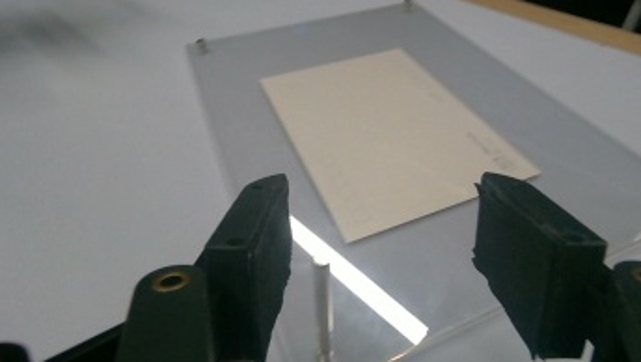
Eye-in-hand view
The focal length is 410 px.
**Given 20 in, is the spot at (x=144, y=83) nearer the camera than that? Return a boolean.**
true

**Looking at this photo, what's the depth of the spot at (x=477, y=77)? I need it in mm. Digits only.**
329

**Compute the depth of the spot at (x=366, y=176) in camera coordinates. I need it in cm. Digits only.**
25.1

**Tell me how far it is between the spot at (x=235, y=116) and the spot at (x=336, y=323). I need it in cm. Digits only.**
18.2

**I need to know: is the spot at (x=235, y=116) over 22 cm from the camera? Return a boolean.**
true

